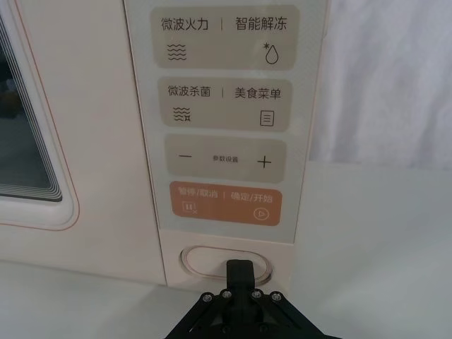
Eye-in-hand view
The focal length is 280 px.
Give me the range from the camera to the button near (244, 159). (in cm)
13.3 cm.
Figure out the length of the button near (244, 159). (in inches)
2.3 in.
